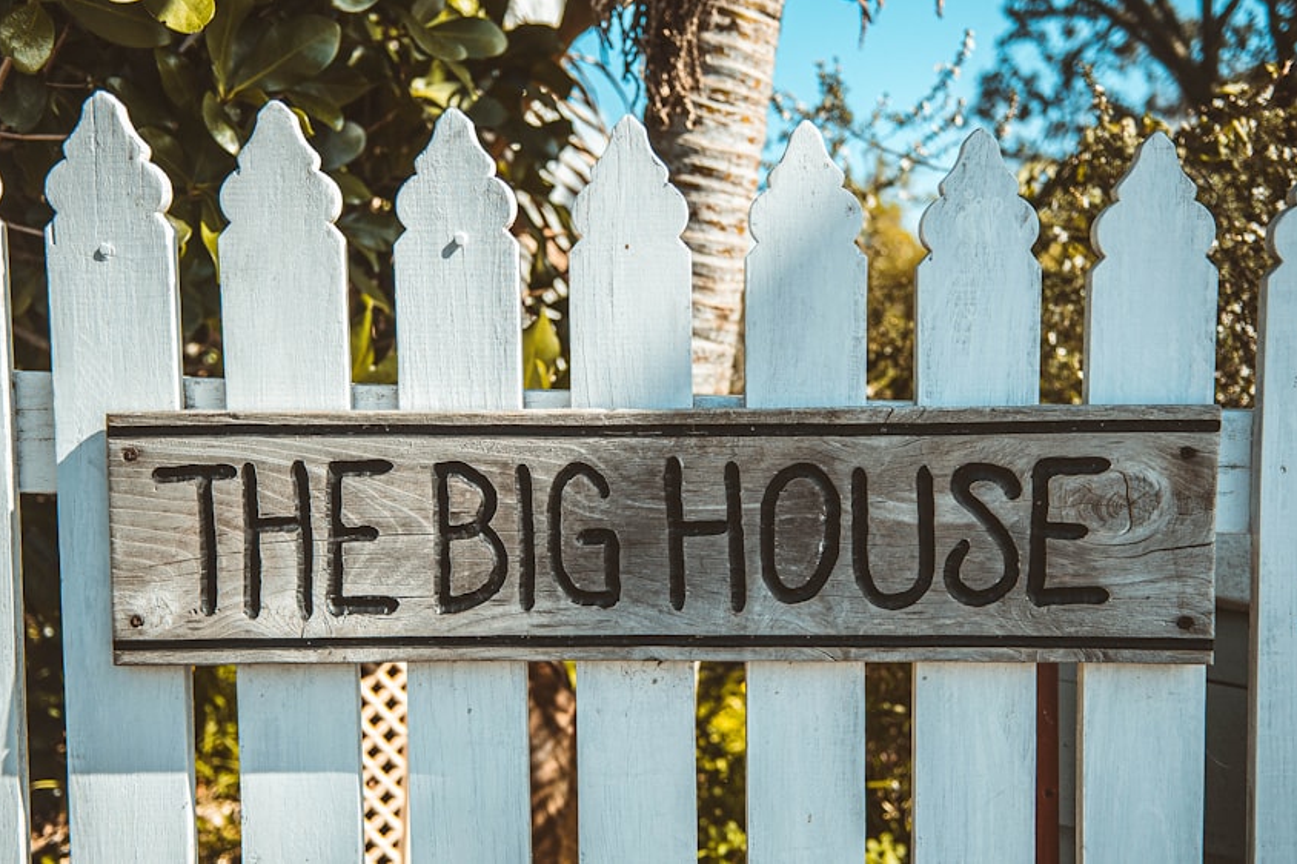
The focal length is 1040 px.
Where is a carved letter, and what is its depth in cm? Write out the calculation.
Location: (351, 535)
Endpoints: (349, 461), (354, 614)
Span in pixels = sqrt((354 - 349)^2 + (614 - 461)^2) = 153 px
Real span ≈ 9.1 cm
Distance = focal length * real span / span in pixels = 1040 * 9.1 / 153 = 61.9 cm
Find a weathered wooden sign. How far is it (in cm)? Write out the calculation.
Location: (661, 531)
Endpoints: (116, 538), (1207, 531)
Span in pixels = sqrt((1207 - 116)^2 + (538 - 531)^2) = 1091 px
Real span ≈ 64.5 cm
Distance = focal length * real span / span in pixels = 1040 * 64.5 / 1091 = 61.5 cm
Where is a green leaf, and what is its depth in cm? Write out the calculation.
Location: (289, 54)
Endpoints: (229, 88), (340, 26)
Span in pixels = sqrt((340 - 229)^2 + (88 - 26)^2) = 127 px
Real span ≈ 9.8 cm
Distance = focal length * real span / span in pixels = 1040 * 9.8 / 127 = 80.3 cm
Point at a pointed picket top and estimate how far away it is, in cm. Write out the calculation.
Location: (283, 274)
Endpoints: (274, 102), (289, 406)
Span in pixels = sqrt((289 - 274)^2 + (406 - 102)^2) = 304 px
Real span ≈ 18.3 cm
Distance = focal length * real span / span in pixels = 1040 * 18.3 / 304 = 62.6 cm
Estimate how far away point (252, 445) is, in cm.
61.6
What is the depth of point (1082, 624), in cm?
60.9
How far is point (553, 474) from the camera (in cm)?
61.3
